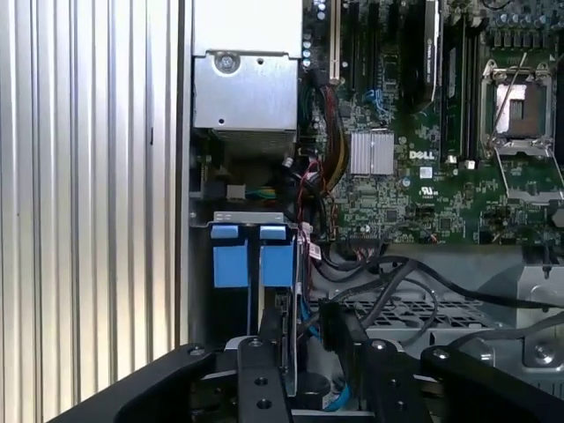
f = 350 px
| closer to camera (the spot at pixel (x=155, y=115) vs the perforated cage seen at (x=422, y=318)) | The perforated cage seen at (x=422, y=318) |
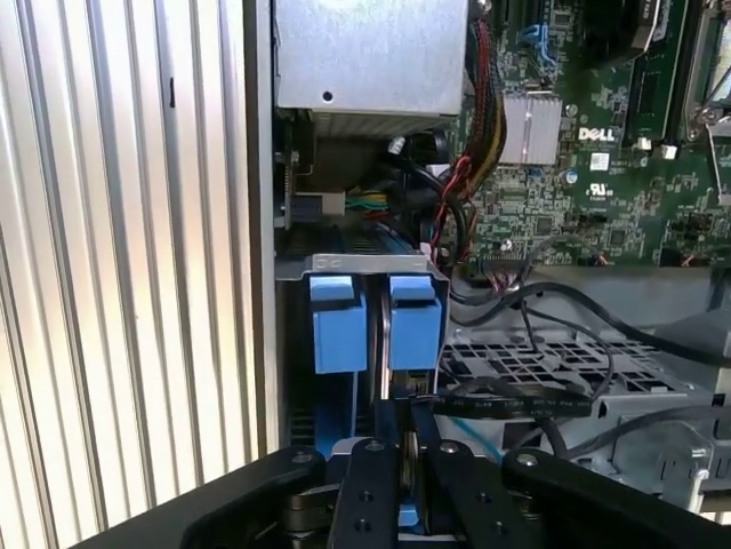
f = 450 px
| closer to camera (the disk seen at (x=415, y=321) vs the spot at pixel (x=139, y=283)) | The disk seen at (x=415, y=321) |
